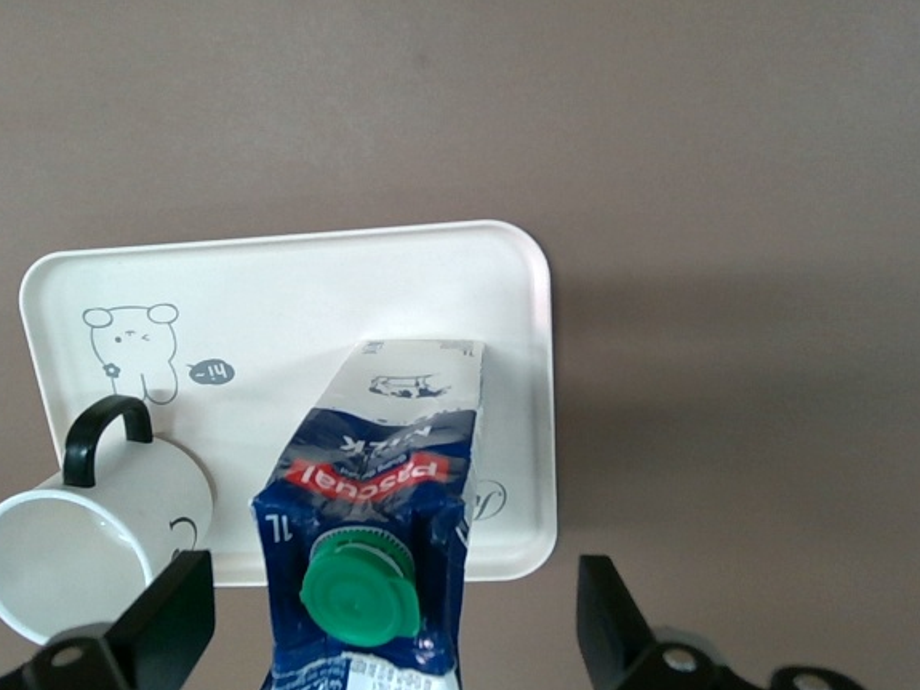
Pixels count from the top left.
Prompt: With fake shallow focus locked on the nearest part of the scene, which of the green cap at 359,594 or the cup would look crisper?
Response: the green cap

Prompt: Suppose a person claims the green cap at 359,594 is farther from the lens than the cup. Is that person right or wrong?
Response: wrong

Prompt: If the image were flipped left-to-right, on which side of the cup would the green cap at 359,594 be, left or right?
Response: left

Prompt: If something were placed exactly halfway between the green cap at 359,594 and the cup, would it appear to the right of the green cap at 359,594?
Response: no

